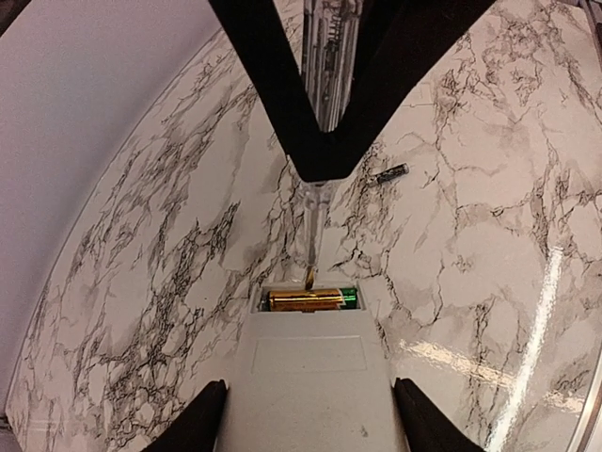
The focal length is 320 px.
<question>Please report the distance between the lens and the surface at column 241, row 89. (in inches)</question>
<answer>about 17 inches</answer>
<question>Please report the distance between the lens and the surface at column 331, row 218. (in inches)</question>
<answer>about 12 inches</answer>
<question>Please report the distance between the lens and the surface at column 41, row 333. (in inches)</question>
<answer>about 15 inches</answer>
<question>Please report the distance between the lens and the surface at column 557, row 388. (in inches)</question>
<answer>about 7 inches</answer>
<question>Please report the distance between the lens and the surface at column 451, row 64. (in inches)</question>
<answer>about 13 inches</answer>
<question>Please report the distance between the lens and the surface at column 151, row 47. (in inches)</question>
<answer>about 20 inches</answer>
